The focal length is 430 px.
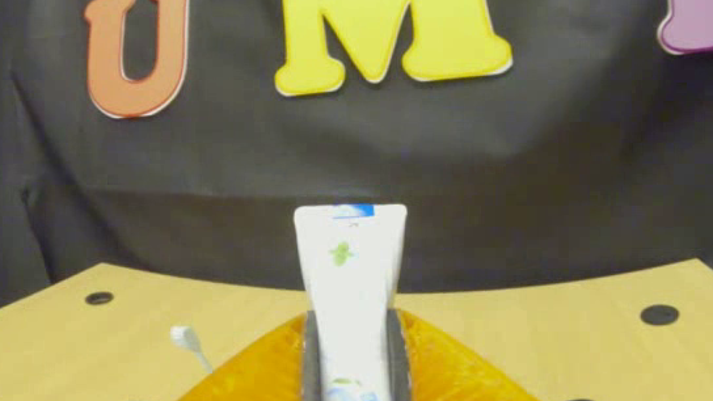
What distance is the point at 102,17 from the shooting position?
2.379 ft

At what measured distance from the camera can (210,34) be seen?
65.7 centimetres

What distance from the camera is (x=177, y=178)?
28.08 inches

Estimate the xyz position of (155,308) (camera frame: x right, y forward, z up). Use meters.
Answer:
(-0.329, 0.623, -0.219)

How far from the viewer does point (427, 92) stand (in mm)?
569

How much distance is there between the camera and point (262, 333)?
1.830ft

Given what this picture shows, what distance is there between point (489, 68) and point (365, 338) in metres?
0.496

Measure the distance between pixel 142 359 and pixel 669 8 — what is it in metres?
0.881

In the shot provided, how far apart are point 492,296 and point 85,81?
3.116 ft

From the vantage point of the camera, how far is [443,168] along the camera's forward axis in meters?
0.581

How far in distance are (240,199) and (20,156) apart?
740mm

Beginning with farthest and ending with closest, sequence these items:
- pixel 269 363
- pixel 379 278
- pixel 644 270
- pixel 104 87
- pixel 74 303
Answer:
1. pixel 104 87
2. pixel 74 303
3. pixel 644 270
4. pixel 379 278
5. pixel 269 363

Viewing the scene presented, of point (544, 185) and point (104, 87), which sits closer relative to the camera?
point (544, 185)

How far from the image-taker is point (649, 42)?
41.6 centimetres

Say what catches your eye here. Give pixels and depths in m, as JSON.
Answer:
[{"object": "toothpaste", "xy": [350, 321], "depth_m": 0.142}]

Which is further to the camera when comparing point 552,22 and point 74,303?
point 74,303

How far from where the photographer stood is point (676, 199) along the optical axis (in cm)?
48.3

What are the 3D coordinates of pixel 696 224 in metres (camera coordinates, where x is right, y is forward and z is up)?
(0.510, 0.481, -0.075)
